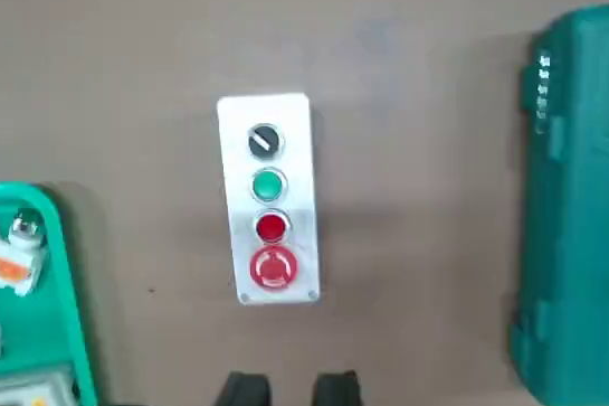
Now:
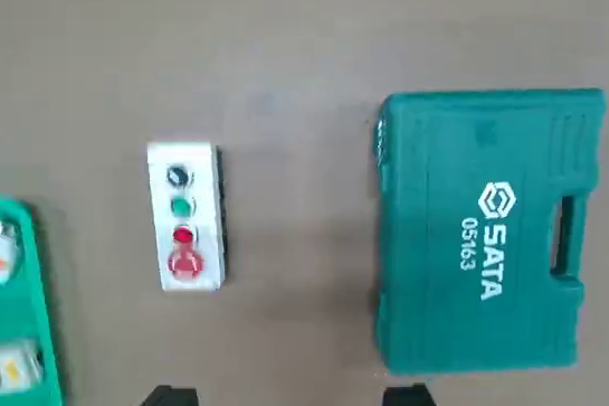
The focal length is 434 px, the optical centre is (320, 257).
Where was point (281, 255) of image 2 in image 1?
[388, 250]
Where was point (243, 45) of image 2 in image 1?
out of view
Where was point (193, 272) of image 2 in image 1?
[285, 277]
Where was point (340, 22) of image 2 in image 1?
out of view
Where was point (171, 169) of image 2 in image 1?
[254, 131]
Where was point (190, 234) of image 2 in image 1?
[281, 224]
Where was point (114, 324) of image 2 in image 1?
[168, 346]
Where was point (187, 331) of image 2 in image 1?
[262, 353]
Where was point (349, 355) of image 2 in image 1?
[473, 379]
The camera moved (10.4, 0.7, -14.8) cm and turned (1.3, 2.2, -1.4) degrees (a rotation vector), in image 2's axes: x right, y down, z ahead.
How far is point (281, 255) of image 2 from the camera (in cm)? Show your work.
Match in image 1: (388, 250)
Lens distortion: small
Without the rotation = (388, 250) rotated by (-1.3, -2.2, 1.4) degrees = (371, 261)
Parallax in x = 371 - 281 = 90 px
Pixels from centre = 371 - 320 = 51 px
Depth = (focal length * move right - pixels from centre * move ahead) / parallax = (434 * 10.4 - 51 * (-14.8)) / 90 = (4513.6 - (-754.8)) / 90 = 5268.4 / 90 = 58.5 cm
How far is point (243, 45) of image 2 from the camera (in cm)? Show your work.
Match in image 1: out of view, so can't triangulate
Depth: about 51.8 cm
